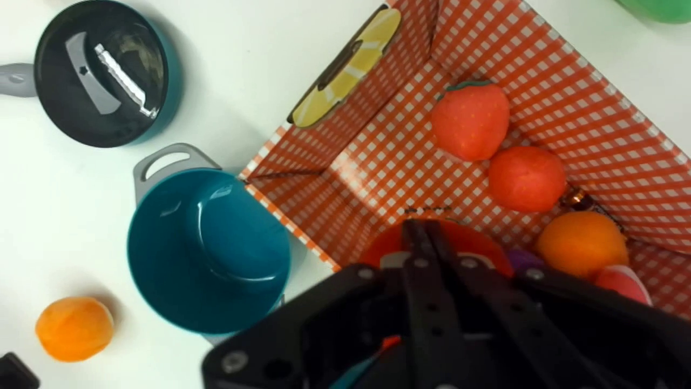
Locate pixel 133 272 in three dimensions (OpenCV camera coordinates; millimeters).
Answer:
(-148, 53, 276)

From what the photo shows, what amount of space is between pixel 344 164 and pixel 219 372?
0.816 ft

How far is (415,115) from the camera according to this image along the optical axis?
1.022ft

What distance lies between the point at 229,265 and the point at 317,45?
0.199 meters

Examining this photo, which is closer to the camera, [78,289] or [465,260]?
[465,260]

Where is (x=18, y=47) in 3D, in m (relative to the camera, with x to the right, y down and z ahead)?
(-0.286, -0.129, 0.345)

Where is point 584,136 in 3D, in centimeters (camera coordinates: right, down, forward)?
(15.1, -3.7, 25.2)

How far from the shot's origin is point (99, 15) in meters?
0.302

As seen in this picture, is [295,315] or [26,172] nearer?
[295,315]

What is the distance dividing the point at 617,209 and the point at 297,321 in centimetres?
28.8

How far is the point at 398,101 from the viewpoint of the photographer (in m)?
0.311

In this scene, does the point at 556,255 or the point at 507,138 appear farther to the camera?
the point at 507,138

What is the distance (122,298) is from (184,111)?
7.21 inches

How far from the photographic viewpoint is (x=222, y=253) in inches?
13.49

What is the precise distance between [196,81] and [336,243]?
0.191m

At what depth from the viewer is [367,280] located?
0.383ft

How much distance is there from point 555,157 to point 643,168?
0.172 feet

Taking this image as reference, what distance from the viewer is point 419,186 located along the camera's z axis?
0.318m

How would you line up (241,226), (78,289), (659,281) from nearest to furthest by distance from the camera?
(659,281) < (241,226) < (78,289)

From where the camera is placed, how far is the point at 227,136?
0.336 metres

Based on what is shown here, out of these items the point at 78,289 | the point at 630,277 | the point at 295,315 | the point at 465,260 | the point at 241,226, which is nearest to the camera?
the point at 295,315

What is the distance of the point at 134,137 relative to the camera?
313 millimetres

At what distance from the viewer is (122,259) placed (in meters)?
0.361
